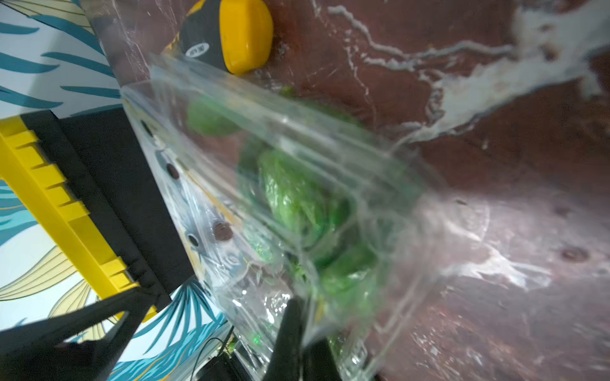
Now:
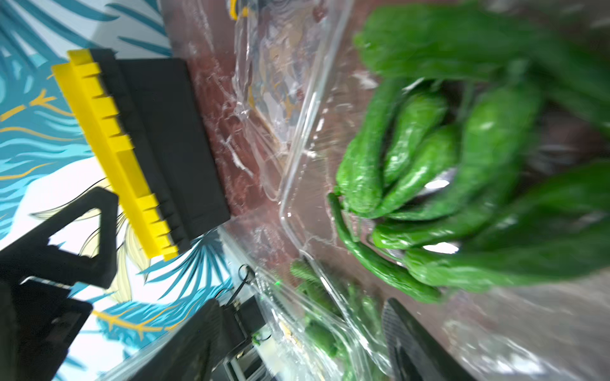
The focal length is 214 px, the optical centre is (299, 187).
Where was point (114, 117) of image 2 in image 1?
[61, 185]
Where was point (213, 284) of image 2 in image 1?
[204, 322]
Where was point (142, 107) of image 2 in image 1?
[94, 166]
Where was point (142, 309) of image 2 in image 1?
[127, 367]
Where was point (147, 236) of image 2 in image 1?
hidden
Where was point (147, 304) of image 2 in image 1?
[132, 361]
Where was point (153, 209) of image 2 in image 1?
[122, 272]
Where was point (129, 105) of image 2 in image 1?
[78, 168]
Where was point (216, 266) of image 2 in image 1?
[205, 303]
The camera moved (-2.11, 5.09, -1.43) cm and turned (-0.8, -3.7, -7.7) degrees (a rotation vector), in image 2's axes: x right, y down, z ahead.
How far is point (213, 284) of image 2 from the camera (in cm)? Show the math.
In image 1: (204, 322)
Lens distortion: small, but non-square pixels can throw off triangulation
Estimated depth: about 77.1 cm
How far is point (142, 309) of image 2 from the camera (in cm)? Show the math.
In image 1: (127, 367)
Lens distortion: small, but non-square pixels can throw off triangulation
Estimated depth: about 63.8 cm
